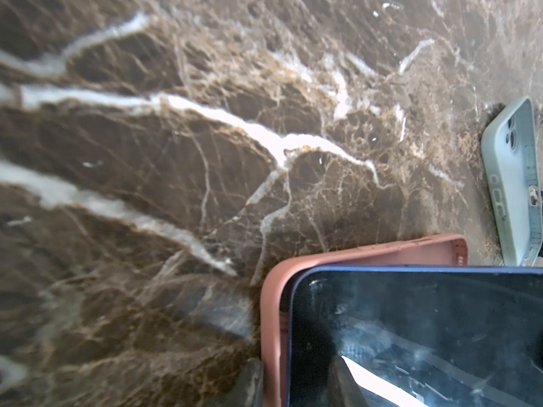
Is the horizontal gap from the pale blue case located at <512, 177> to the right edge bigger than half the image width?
No.
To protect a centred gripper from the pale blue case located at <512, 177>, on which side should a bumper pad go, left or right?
Right.
